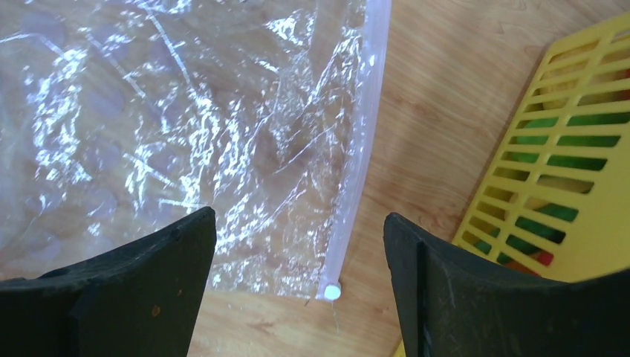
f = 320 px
What distance is the yellow basket at pixel <545, 224> from the robot's fingertips? No need to be exact.
17 centimeters
